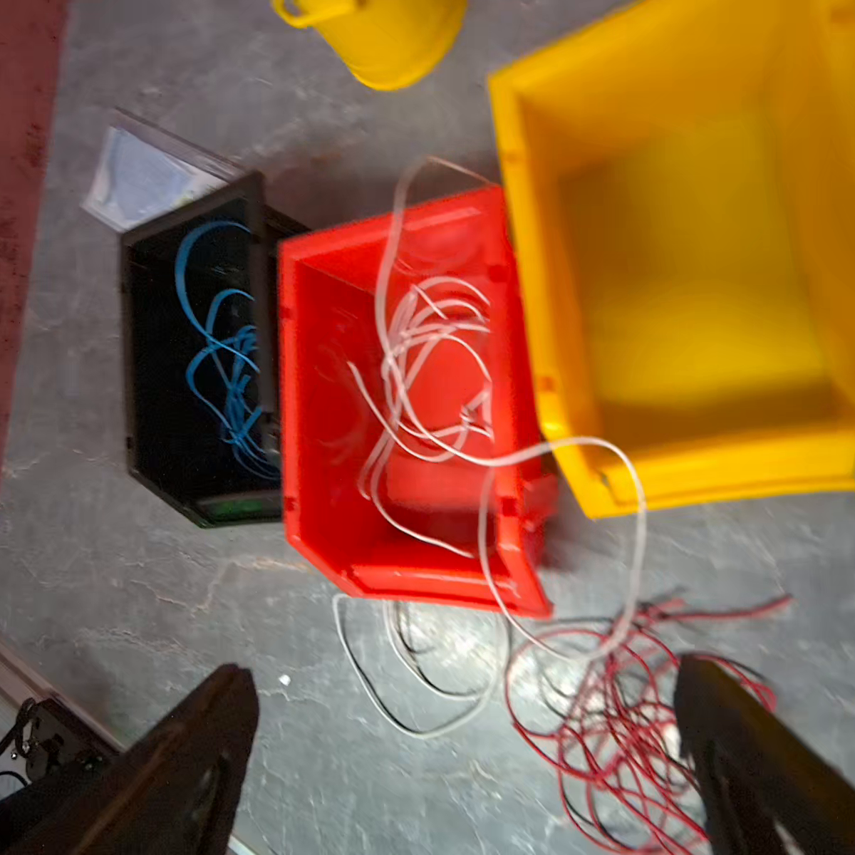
Since the red bin at (454, 239) won't move, the black bin at (184, 464) must go to the right in the image to meet it.
Relative to the yellow bin at (734, 313), the gripper is on the left.
